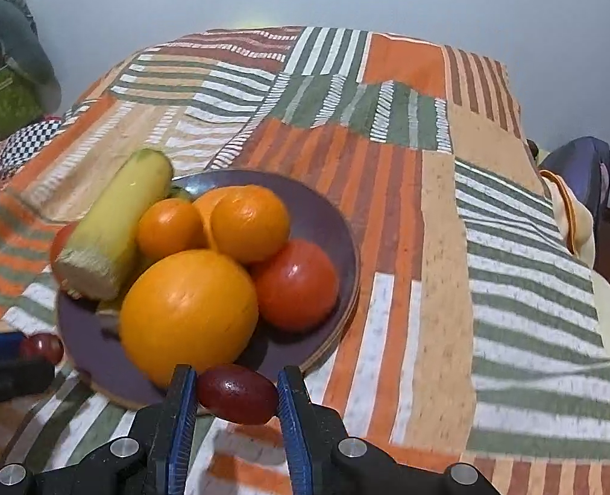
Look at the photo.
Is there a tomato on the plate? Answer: Yes, there is.
What's the distance from my viewpoint to the spot at (6, 170), in centimetres? Number only. Answer: 66.5
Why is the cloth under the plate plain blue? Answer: The cloth isn't plain blue; it has a patchwork of orange, green, white and tan with many stripes.
Range to the spot at (65, 409), in centimetres? Number only. Answer: 15.3
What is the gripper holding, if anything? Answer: A small, dark red oval fruit
Which object, the large orange at (190, 317) or the spot at (550, 359), has more distance to the camera? Answer: spot at (550, 359)
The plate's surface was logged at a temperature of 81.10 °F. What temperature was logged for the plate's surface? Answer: 81.10 °F
Estimate the real-world distance between the spot at (445, 170) and the large orange at (190, 317). (Unit: centimetres) Number only. Answer: 28.6
